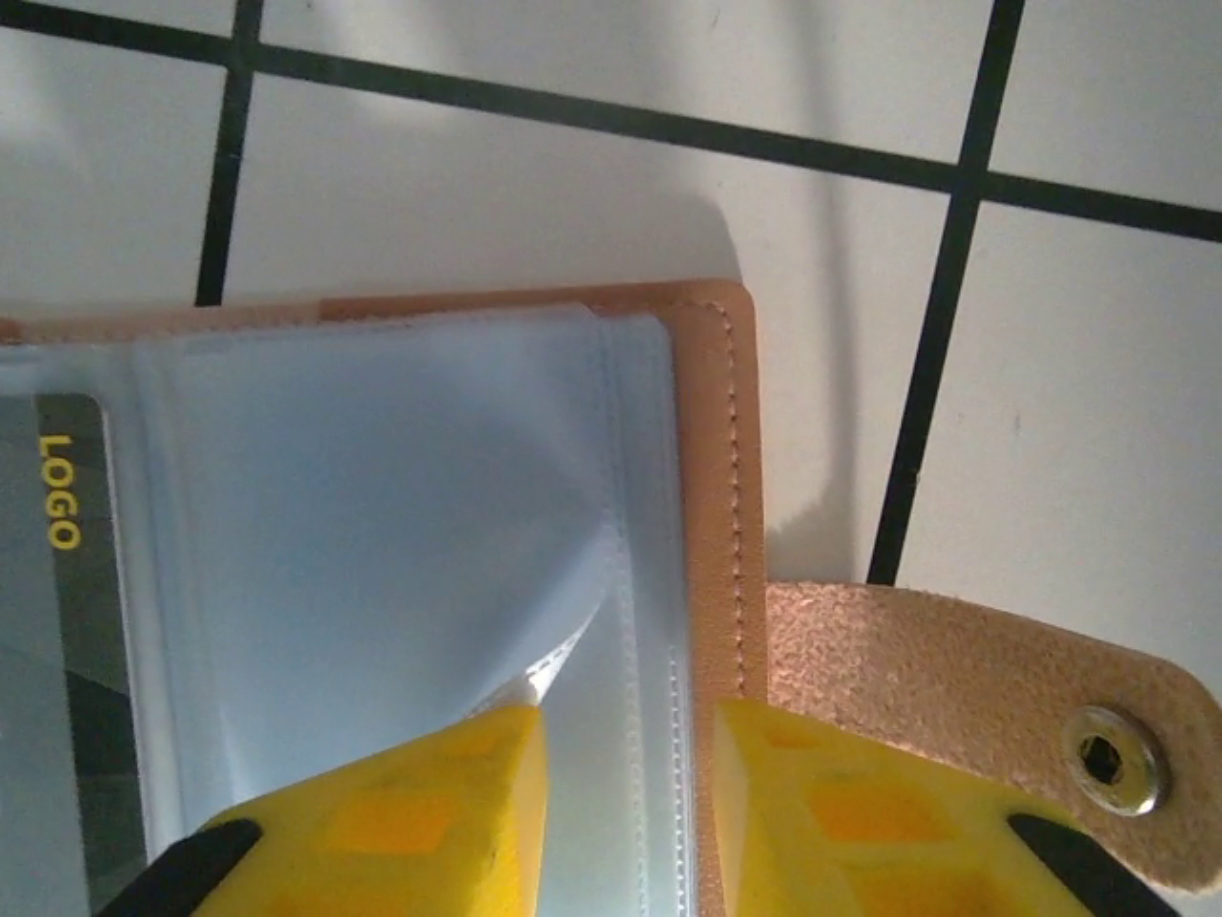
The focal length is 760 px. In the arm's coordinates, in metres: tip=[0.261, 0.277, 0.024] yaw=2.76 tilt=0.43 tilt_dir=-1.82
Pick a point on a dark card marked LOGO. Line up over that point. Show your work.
Dark card marked LOGO: at (67, 631)
Going straight down, the gripper lands at: (628, 732)
Gap right in the picture ≈ -0.073 m
Gap up in the picture ≈ 0.014 m
Picture right, in the arm's axes = (cos(yaw), sin(yaw)) = (cos(2.76), sin(2.76)) = (-0.928, 0.372)
Picture up, in the arm's axes = (-sin(yaw), cos(yaw)) = (-0.372, -0.928)
Move = gap right × picture right + gap up × picture up = -0.073 × (-0.928, 0.372) + 0.014 × (-0.372, -0.928) = (0.063, -0.040) m
Goal = tip + move = (0.261, 0.277) + (0.063, -0.040) = (0.324, 0.237) m
Length of the move = √(0.063² + (-0.040)²) = 0.075 m
Lined up to begin with (within 0.02 m)? 0.075 ≥ 0.02, so no
